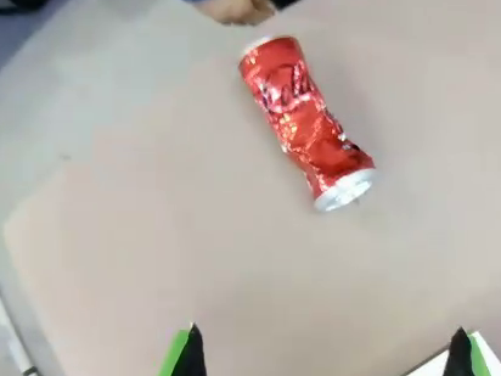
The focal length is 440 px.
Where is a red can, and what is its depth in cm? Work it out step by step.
Position in the image: (304, 121)
Edges: (261, 40), (354, 200)
Size in the image = sqrt((354 - 261)^2 + (200 - 40)^2) = 185 px
Physical size ≈ 13.2 cm
Distance = focal length * physical size / size in the image = 440 * 13.2 / 185 = 31.4 cm
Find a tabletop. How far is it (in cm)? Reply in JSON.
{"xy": [487, 157], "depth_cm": 30.5}
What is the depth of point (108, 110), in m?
1.22
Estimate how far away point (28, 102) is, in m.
1.25
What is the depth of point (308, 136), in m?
0.29
